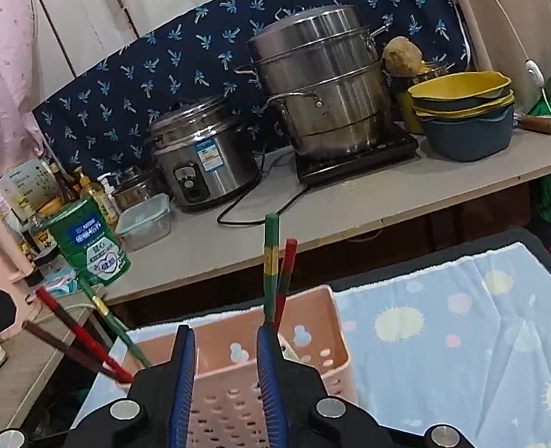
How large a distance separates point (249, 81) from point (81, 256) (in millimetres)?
705

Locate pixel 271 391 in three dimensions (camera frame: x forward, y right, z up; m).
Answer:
(0.087, 0.000, -0.041)

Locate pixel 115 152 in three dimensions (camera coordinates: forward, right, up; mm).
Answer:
(1214, -547, 255)

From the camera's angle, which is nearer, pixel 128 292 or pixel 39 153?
pixel 128 292

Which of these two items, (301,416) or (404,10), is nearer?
(301,416)

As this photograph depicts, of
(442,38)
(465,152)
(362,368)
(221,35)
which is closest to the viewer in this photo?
(362,368)

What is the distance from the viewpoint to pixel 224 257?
70.0 centimetres

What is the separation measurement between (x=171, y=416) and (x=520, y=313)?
1.416 feet

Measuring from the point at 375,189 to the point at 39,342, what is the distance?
0.71 metres

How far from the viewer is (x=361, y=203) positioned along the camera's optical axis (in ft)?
2.31

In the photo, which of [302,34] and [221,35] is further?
[221,35]

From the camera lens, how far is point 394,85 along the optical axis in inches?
35.88

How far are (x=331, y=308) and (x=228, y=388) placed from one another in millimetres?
106

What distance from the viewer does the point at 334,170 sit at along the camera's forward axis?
81.4 cm

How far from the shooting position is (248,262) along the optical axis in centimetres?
66.3

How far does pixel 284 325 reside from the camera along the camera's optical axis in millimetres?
321

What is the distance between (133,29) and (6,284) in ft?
3.06

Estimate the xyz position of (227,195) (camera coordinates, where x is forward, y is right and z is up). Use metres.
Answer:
(0.960, -0.122, 0.073)

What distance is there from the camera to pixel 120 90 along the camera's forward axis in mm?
1103

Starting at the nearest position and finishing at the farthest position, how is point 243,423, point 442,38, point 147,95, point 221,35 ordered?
point 243,423 → point 442,38 → point 221,35 → point 147,95

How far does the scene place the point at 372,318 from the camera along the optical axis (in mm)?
456

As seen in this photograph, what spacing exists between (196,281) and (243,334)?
1.260ft

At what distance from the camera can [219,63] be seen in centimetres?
106.4
